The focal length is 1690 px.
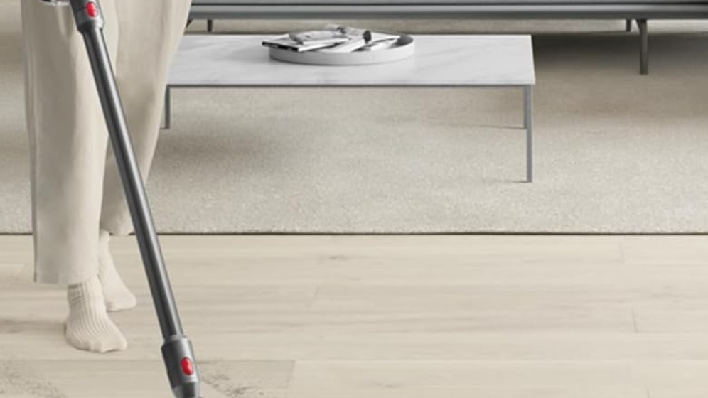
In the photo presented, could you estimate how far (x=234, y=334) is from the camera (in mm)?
2777

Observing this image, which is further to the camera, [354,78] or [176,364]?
[354,78]

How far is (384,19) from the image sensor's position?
4838 millimetres

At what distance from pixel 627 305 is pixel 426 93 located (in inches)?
72.6

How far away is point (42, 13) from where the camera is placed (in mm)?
2529

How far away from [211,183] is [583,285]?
102cm

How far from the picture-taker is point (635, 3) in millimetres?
4764

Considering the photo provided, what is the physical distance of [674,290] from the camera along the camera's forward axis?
118 inches

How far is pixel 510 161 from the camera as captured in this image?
391 cm

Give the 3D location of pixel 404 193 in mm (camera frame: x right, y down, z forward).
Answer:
(109, -12, 3638)

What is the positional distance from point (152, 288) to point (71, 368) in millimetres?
429

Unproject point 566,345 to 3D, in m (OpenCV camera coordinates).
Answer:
(0.34, 0.23, 2.71)

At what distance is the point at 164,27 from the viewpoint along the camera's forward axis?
8.58ft

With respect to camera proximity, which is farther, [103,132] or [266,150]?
[266,150]

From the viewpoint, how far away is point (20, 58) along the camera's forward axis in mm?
5260

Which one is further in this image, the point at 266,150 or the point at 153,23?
the point at 266,150

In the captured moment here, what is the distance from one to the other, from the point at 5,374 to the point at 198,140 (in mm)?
1584

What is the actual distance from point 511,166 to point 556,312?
3.36 feet

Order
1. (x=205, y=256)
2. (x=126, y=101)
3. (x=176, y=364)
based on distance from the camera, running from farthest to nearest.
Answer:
(x=205, y=256)
(x=126, y=101)
(x=176, y=364)

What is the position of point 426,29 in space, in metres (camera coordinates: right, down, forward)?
(0.25, -0.57, 5.73)

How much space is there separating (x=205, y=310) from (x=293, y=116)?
152cm

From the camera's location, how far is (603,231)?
3362 millimetres

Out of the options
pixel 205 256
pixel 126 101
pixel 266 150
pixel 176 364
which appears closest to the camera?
pixel 176 364
